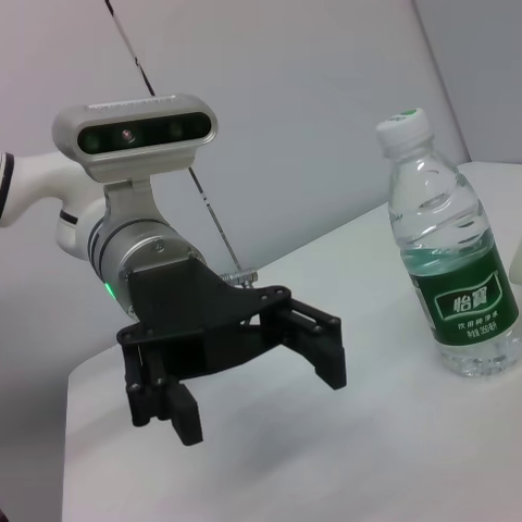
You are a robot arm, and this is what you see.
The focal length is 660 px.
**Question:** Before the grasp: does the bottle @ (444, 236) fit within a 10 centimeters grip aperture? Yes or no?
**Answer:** Yes.

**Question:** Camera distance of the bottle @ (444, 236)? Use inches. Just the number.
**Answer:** 15.7

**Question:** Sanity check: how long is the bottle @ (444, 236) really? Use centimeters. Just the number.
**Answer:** 17.6

